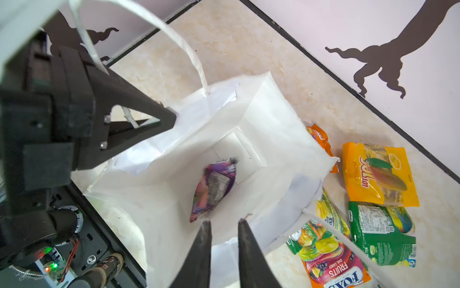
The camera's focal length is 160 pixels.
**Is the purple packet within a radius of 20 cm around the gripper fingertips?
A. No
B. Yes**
A.

